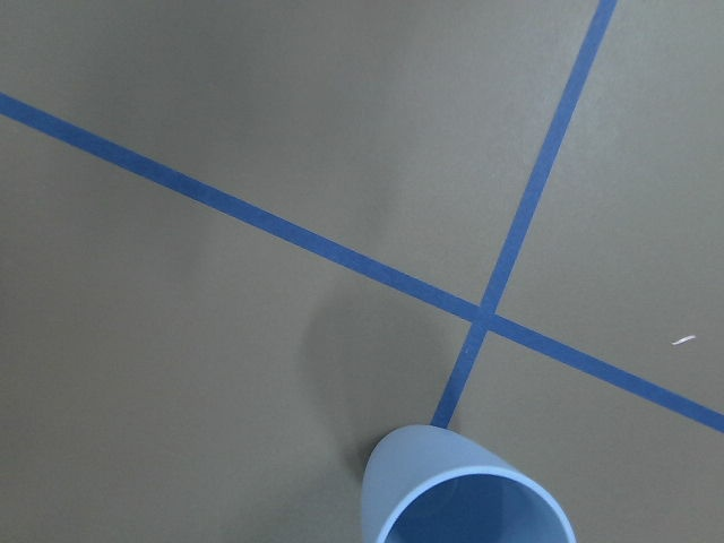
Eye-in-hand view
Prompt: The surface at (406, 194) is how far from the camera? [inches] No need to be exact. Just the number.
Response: 11

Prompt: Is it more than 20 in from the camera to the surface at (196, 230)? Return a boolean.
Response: False

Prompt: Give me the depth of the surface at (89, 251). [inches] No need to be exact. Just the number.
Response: 11

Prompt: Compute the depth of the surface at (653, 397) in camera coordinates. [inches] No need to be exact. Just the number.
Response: 12

